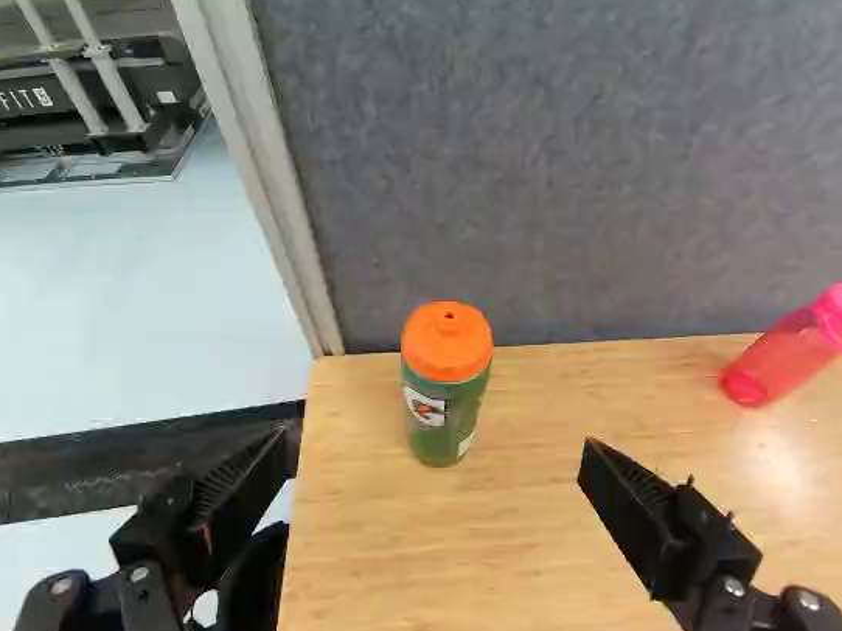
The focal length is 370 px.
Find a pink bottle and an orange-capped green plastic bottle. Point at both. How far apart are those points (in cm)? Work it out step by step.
Pink bottle: at (825, 331), depth ≈ 35.9 cm
Orange-capped green plastic bottle: at (445, 334), depth ≈ 26.6 cm
Difference in the image plane ≈ 38.1 cm
Depth difference = 35.9 − 26.6 = 9.3 cm
Straight-line distance = √(difference in the image plane² + depth difference²) = √(38.1² + 9.3²) = 39.2 cm
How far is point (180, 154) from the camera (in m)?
2.077
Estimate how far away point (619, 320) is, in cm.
52.9
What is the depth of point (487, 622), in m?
0.338
